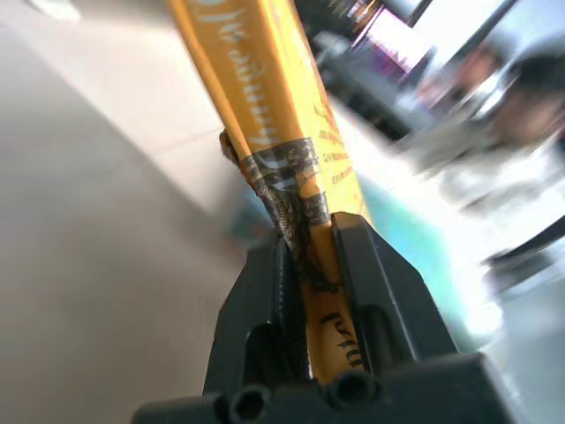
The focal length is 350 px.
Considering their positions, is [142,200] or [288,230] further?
[142,200]

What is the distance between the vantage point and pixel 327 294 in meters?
0.086

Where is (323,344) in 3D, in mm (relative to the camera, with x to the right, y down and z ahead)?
(10, 33, 87)

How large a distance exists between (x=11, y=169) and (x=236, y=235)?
0.453ft

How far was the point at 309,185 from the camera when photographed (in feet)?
0.263

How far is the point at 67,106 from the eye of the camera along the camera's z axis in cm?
22.6

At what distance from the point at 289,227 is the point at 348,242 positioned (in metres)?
0.014

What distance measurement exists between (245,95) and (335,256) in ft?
0.140

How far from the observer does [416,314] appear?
6.4cm

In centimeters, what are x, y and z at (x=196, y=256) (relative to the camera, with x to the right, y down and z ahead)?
(-5.5, 2.7, 22.1)

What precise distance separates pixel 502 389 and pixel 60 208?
0.200 metres

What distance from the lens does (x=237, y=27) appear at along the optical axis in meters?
0.072

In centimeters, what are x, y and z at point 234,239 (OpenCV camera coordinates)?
(-3.5, 1.9, 25.2)

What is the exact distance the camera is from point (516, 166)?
90.1 centimetres

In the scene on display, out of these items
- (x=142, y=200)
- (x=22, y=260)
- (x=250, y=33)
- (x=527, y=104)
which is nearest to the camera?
(x=250, y=33)

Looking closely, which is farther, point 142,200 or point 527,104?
point 527,104

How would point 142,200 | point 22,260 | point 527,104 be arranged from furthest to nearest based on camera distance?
point 527,104 > point 142,200 > point 22,260

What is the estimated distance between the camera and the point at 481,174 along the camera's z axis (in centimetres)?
91.9

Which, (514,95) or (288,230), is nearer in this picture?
(288,230)

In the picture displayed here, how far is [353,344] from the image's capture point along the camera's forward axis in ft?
0.278

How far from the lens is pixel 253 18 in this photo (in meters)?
0.071

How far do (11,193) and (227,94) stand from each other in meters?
0.154
